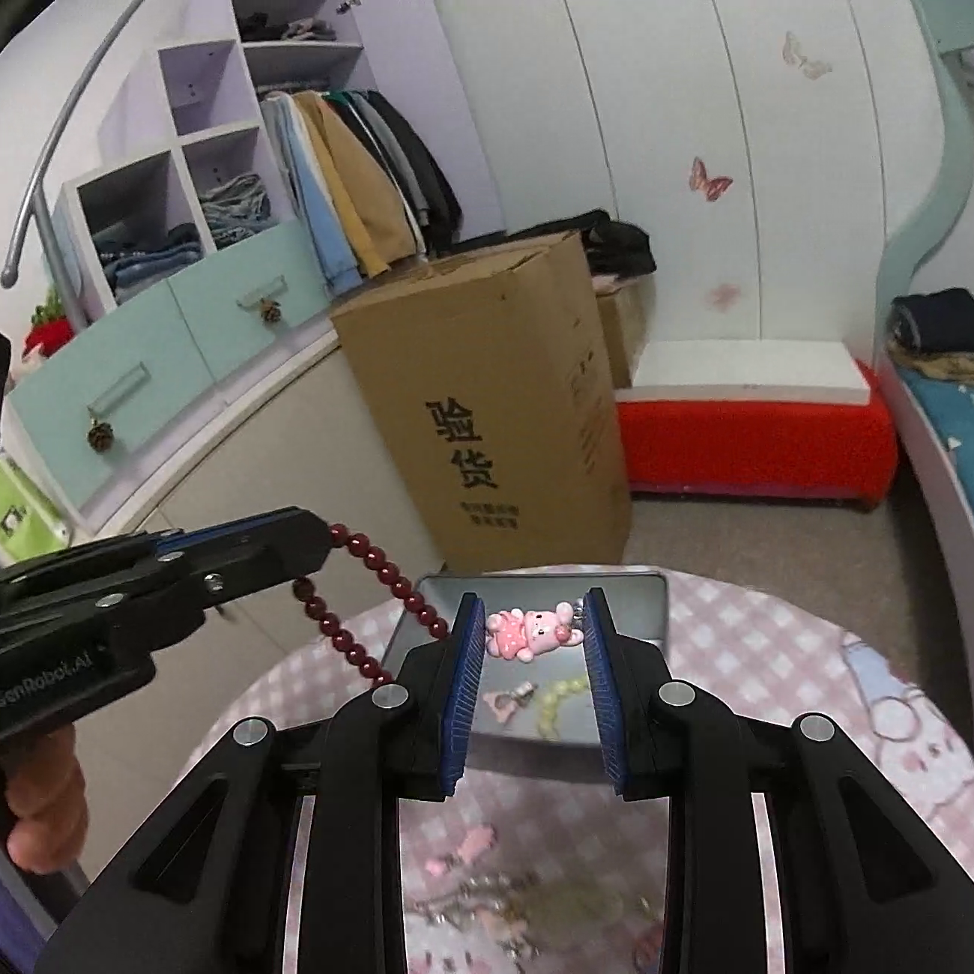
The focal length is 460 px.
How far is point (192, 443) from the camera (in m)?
0.663
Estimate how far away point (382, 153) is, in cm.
90.1
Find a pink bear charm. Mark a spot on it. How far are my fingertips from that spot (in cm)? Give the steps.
Where the fingertips would meet: pixel (533, 626), depth ≈ 12.9 cm
Pink bear charm: pixel (518, 634), depth ≈ 12.3 cm
Forward = object depth - fingertip depth = 12.3 - 12.9 = -0.6 cm
Right of the fingertips ≈ -0.4 cm
Down from the fingertips ≈ 0.1 cm
Total distance = √(forward² + right² + down²) = √((-0.6)² + (-0.4)² + 0.1²) = 0.7 cm
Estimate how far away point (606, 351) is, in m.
1.020
